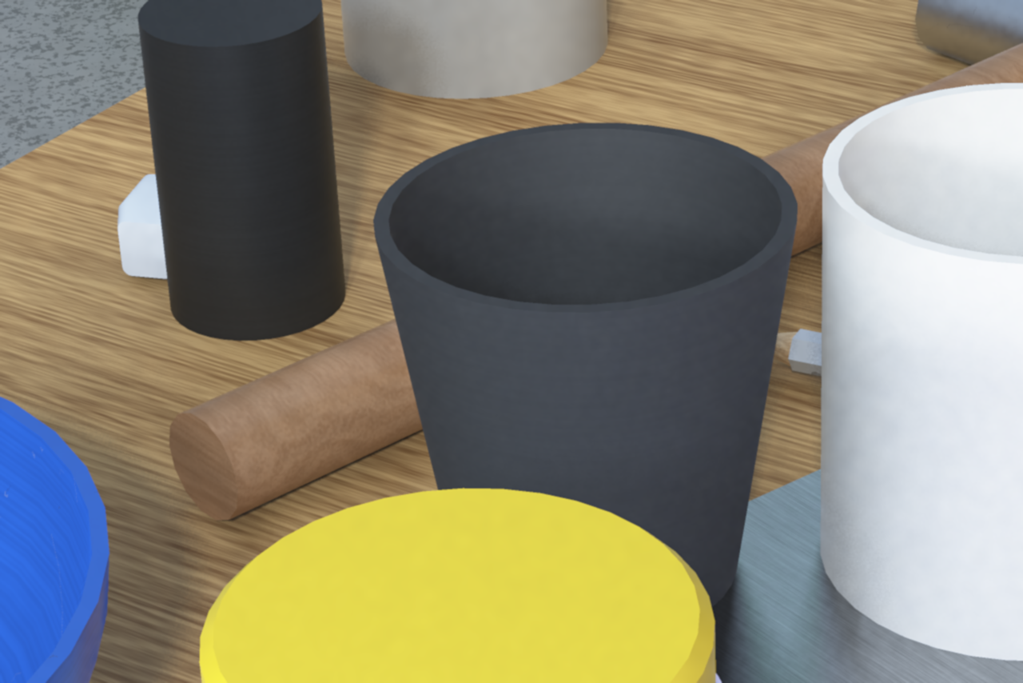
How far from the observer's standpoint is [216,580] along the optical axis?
62.2 centimetres

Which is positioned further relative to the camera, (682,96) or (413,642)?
(682,96)

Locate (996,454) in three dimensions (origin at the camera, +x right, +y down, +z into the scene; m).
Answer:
(0.090, 0.021, 0.558)

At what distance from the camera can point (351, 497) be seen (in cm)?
64.8

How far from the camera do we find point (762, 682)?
0.577m

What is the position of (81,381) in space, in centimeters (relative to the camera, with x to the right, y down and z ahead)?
(-10.0, 0.9, 69.8)

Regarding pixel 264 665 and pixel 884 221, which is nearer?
pixel 264 665

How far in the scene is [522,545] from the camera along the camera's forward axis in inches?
16.47

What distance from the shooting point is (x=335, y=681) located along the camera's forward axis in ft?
1.285

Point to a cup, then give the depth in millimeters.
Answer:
(596, 373), 550 millimeters

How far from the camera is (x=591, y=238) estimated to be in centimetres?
61.8

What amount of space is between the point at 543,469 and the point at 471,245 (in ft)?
0.209

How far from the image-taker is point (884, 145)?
59.9 centimetres

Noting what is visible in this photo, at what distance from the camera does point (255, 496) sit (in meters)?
0.633

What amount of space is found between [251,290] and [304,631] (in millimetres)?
309

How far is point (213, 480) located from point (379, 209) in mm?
85

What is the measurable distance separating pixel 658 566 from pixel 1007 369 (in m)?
0.156

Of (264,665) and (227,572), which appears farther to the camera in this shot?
(227,572)
